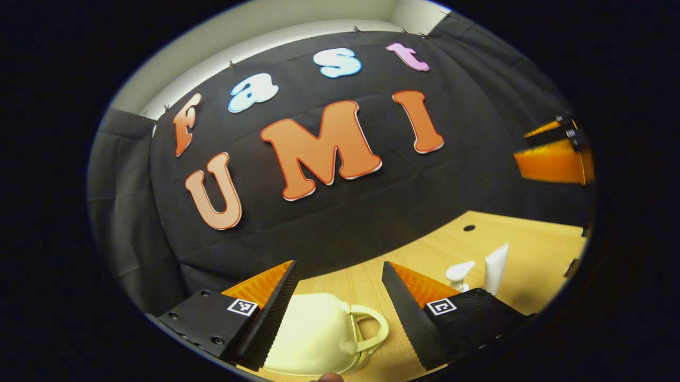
Locate a wooden table and estimate the distance from the camera (cm). If it isn't there, say absent. (372,276), 55.1 cm
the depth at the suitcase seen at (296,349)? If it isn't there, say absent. absent
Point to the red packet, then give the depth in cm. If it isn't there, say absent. absent
